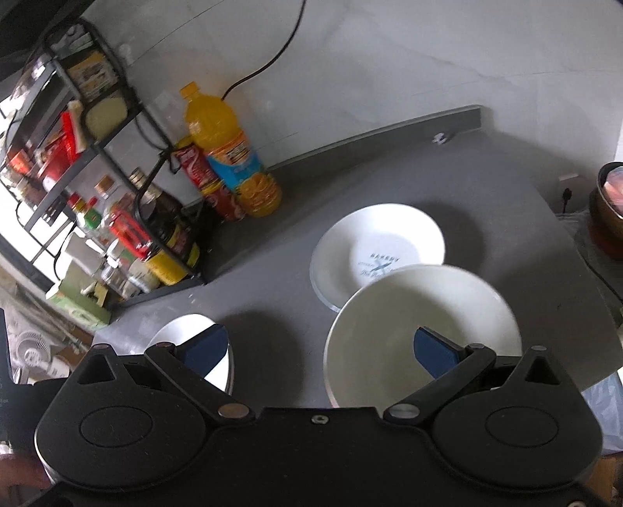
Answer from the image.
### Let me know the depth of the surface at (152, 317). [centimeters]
~50.0 cm

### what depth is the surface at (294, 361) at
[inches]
~13.4 in

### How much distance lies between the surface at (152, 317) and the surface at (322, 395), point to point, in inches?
~15.6 in

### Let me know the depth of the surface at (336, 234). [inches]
~16.0 in

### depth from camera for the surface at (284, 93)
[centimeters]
~44.0 cm

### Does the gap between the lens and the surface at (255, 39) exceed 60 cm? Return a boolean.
false

